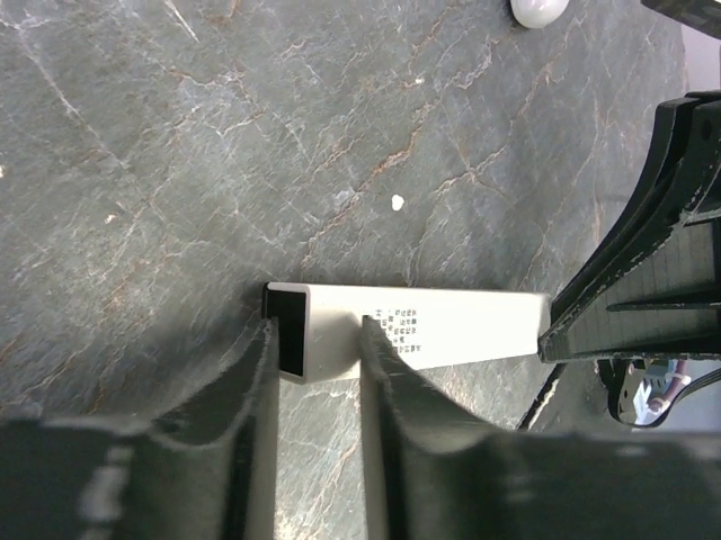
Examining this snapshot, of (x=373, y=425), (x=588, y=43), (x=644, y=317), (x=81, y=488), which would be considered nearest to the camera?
(x=81, y=488)

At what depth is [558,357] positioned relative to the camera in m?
0.226

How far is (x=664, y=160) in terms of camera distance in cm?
21.0

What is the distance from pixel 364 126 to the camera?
18.6cm

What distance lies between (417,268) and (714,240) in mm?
114

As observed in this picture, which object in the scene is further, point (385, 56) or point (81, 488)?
point (385, 56)

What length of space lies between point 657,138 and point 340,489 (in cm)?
19.8

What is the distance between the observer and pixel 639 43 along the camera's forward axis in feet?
1.344

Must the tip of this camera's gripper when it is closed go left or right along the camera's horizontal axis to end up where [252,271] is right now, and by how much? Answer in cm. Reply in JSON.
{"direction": "left", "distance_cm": 2.2}

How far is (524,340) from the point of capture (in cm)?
22.1

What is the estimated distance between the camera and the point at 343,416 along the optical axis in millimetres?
180

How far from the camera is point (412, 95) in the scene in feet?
0.678

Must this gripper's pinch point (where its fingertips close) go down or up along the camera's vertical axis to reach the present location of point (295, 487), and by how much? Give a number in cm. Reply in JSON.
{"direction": "down", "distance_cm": 5.5}

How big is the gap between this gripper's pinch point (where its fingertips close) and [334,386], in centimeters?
3.6

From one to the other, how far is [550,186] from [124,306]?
0.253m

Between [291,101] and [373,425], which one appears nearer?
[373,425]

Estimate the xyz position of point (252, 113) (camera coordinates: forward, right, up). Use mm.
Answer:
(152, -34, 50)

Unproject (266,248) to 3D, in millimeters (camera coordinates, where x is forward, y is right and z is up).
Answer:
(156, -31, 7)

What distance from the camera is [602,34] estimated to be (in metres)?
0.353

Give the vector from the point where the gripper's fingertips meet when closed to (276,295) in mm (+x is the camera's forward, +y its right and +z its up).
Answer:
(1, -14, 12)

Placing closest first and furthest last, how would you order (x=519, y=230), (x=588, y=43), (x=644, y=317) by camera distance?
(x=644, y=317) < (x=519, y=230) < (x=588, y=43)

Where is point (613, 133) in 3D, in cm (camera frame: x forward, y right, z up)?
(36.8, 18.6, 10.1)

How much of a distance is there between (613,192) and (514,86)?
0.152 metres

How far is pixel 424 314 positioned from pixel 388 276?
31 mm

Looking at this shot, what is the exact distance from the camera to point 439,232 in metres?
0.220

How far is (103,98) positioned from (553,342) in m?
0.200

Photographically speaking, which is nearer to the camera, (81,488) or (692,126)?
(81,488)
